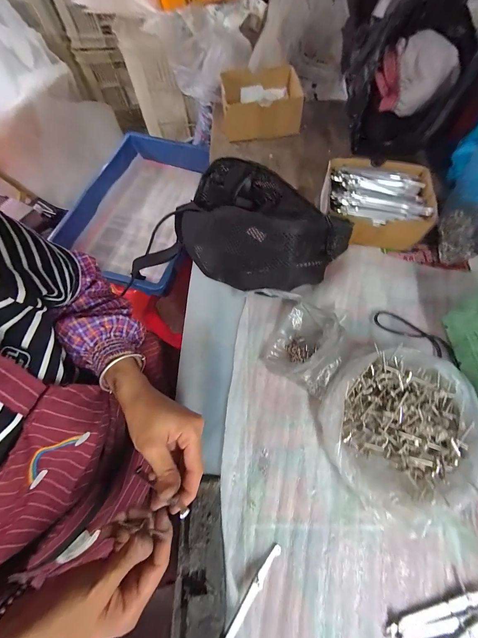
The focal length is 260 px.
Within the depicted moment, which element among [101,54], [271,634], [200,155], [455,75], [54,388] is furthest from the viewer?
[101,54]

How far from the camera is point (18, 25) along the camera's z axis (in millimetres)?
1067

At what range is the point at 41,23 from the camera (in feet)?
3.709

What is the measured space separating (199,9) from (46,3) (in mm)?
945

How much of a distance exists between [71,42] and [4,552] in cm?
180.3

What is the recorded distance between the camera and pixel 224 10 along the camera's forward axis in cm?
68.0

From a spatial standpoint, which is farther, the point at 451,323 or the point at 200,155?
the point at 200,155

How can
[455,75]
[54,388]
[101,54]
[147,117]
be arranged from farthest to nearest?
[101,54] > [147,117] > [455,75] > [54,388]

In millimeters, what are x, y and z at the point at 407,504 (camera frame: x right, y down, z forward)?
(185, 203, 277)

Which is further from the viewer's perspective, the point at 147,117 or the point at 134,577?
the point at 147,117

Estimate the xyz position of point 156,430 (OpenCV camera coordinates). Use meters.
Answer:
(-0.079, 0.106, 0.252)

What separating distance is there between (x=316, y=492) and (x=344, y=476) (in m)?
0.040

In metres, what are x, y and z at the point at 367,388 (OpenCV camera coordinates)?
(0.166, 0.089, 0.326)

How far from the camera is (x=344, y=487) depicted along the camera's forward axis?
30.7 centimetres

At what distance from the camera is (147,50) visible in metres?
0.763

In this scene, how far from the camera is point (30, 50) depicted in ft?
3.668

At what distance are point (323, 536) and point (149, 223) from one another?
71.1 centimetres

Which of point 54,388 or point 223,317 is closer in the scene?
point 54,388

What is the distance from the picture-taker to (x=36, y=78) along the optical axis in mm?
1188

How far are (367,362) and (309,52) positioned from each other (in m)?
0.855

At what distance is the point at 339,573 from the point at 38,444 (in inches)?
13.14

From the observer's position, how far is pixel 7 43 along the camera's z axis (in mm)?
1104

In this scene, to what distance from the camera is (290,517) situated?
30.3 cm
